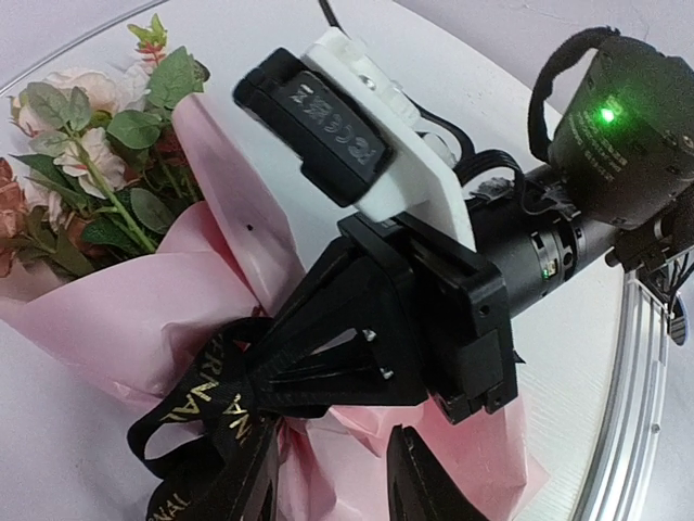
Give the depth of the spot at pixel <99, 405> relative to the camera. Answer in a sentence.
The distance from the camera to the spot at pixel <99, 405> is 18.6 centimetres.

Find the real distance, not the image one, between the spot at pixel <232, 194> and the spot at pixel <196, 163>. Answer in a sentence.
Taking depth into account, the spot at pixel <232, 194> and the spot at pixel <196, 163> are 2.5 centimetres apart.

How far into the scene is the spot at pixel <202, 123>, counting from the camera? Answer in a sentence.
The camera depth at the spot at pixel <202, 123> is 17.4 centimetres.

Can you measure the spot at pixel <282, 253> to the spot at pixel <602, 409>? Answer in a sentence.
The real-world distance between the spot at pixel <282, 253> and the spot at pixel <602, 409> is approximately 34.5 centimetres.

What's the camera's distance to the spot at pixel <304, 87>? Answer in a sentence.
The spot at pixel <304, 87> appears at a camera distance of 10.1 centimetres.

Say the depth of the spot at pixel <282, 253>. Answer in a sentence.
In camera coordinates, the spot at pixel <282, 253> has a depth of 18.4 centimetres.

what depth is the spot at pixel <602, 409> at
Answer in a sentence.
The spot at pixel <602, 409> sits 28.1 centimetres from the camera.

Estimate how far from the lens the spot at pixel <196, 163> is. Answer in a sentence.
The spot at pixel <196, 163> sits 17.4 centimetres from the camera.

